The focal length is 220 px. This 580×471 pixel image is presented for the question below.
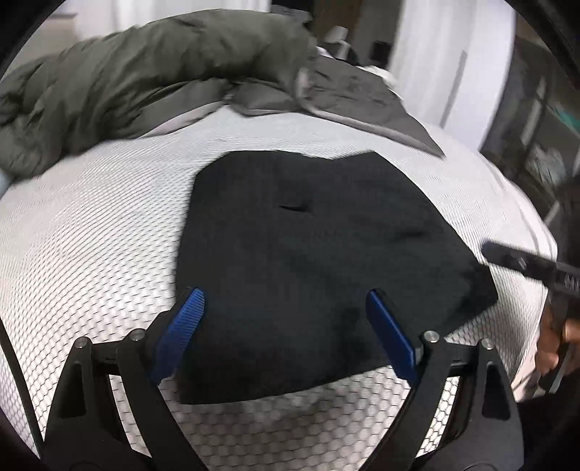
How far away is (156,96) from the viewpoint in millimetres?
392

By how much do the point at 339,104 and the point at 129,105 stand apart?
56.8cm

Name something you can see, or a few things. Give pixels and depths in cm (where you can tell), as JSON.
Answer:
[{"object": "white honeycomb bed cover", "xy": [91, 232], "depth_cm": 19.4}, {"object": "black pants", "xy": [312, 254]}]

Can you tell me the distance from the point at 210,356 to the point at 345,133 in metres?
0.564

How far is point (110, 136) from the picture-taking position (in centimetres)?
37.1

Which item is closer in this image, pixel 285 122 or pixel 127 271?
pixel 127 271

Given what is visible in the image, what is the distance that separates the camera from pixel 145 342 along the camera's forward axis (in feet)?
0.198

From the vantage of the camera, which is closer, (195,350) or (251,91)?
(195,350)

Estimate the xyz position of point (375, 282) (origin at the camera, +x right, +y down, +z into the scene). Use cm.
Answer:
(6.4, 3.6, 14.9)

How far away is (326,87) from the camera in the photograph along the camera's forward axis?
0.633 meters

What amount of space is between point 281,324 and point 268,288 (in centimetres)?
2.3

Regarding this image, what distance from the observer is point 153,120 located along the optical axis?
1.316ft

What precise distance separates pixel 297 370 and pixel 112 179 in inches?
14.64

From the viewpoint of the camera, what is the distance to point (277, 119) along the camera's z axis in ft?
1.736

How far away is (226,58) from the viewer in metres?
0.493

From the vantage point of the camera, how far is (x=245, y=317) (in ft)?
0.380

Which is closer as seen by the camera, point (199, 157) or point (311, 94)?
point (199, 157)

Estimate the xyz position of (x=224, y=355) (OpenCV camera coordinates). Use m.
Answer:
(-0.031, 0.065, 0.101)
